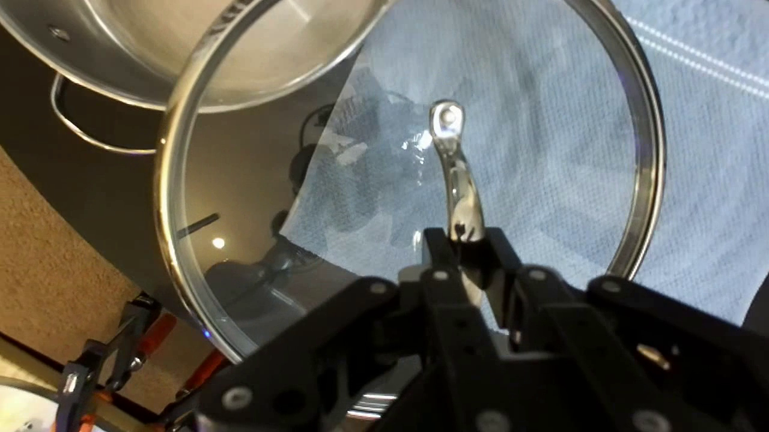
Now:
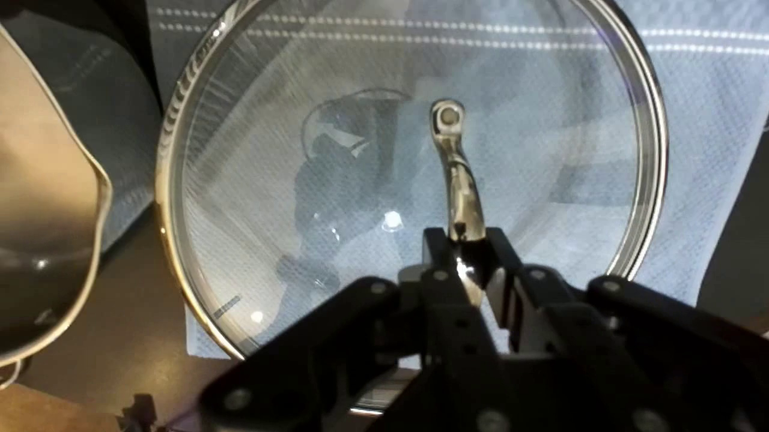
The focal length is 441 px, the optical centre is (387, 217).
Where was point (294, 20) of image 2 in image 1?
out of view
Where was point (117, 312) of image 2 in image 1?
[226, 173]
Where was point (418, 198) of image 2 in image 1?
[553, 157]
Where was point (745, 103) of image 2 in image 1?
out of view
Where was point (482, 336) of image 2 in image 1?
on the gripper
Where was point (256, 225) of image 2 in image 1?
[412, 129]
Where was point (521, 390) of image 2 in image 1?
on the gripper
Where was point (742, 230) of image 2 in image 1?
out of view
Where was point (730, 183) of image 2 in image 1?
out of view
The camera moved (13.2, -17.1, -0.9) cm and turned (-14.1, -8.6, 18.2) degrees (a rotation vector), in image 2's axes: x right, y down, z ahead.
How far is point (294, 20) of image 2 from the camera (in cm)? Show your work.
In image 1: out of view, so can't triangulate
Depth ≈ 27.7 cm
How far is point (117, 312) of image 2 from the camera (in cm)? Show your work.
In image 1: (226, 173)
Lens distortion: small
With the camera's turn undone = (226, 173) rotated by (14.1, 8.6, -18.2) degrees = (269, 108)
Shift in y = 108 - 312 = -204 px
Pixels from centre = 108 - 217 = -109 px
Depth = (focal length · move down - pixels from centre · move ahead) / shift = (441 · (-17.1) - (-109) · (-0.9)) / (-204) = (-7541.1 - 98.1) / (-204) = -7639.2 / (-204) = 37.4 cm
